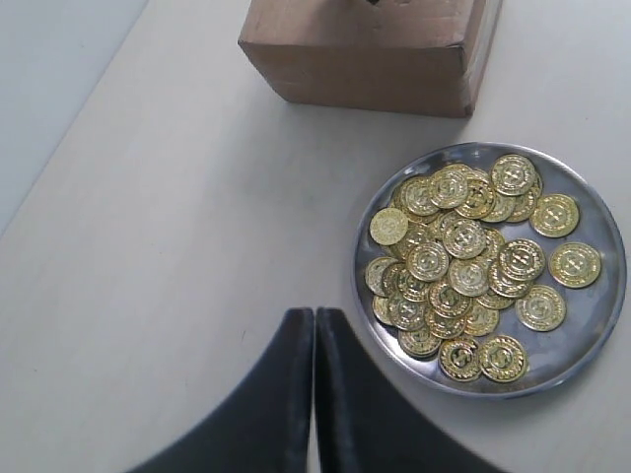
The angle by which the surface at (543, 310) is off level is 3°.
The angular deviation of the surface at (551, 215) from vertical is 85°.
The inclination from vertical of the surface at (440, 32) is 89°.
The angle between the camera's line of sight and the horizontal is 63°.
